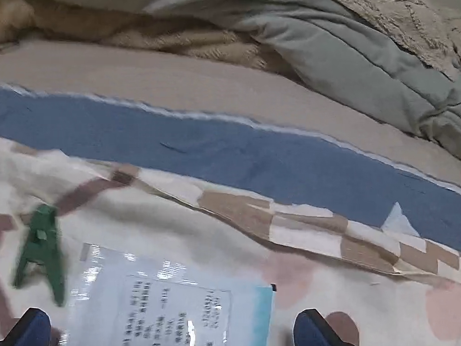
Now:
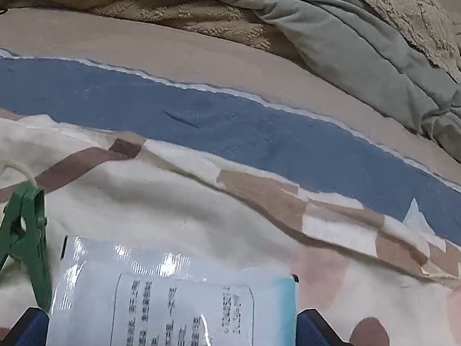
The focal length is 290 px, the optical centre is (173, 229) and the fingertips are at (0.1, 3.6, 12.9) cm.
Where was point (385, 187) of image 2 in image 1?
[369, 194]
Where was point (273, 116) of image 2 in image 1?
[260, 137]
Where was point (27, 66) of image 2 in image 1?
[42, 104]
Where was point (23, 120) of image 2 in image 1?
[40, 155]
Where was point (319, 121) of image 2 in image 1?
[305, 137]
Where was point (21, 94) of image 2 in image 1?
[38, 129]
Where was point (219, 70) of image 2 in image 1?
[215, 95]
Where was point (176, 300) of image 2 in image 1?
[168, 298]
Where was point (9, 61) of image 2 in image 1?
[25, 98]
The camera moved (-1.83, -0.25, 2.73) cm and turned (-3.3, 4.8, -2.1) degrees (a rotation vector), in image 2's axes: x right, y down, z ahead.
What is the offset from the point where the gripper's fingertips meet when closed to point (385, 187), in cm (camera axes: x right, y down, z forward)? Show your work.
In image 1: (369, 194)
Lens distortion: too large to triangulate
Estimated depth ≈ 15.6 cm
Right of the camera ≈ 14.3 cm
Down from the camera ≈ -2.8 cm
From the fingertips = (right, down, depth) − fingertips = (14.3, -2.8, 15.6) − (0.1, 3.6, 12.9) = (14.2, -6.4, 2.7) cm
Is that point where the fingertips would close? no
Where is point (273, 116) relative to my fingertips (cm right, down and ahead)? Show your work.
In image 1: (260, 137)
Lens distortion: too large to triangulate
Estimated depth ≈ 18.9 cm
Right of the camera ≈ 7.2 cm
Down from the camera ≈ -8.2 cm
From the fingertips = (right, down, depth) − fingertips = (7.2, -8.2, 18.9) − (0.1, 3.6, 12.9) = (7.1, -11.8, 6.0) cm
Is that point where the fingertips would close? no
